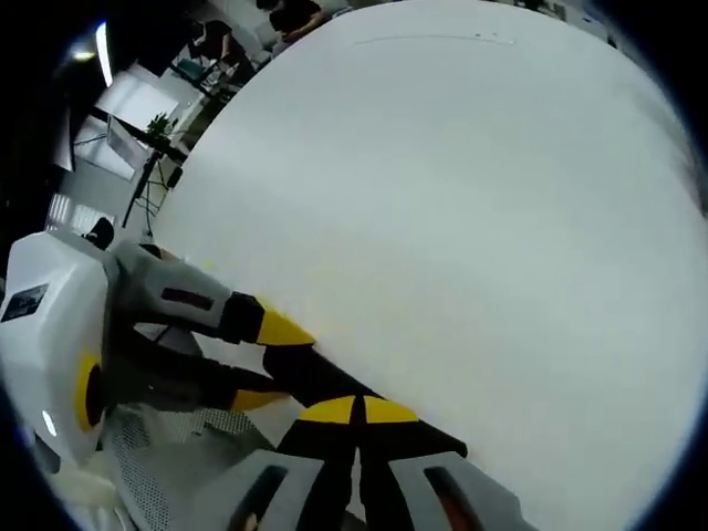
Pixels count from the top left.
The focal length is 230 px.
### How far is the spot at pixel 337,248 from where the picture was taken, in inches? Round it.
It's about 7 in away.

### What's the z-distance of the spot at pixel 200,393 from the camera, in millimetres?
About 100 mm from the camera.

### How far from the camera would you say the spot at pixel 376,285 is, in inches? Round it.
Its depth is about 6 in.

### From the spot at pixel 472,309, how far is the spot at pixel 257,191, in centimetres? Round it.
Estimated: 24 cm.

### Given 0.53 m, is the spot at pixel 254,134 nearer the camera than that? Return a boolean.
True

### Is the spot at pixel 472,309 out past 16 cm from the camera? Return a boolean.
False

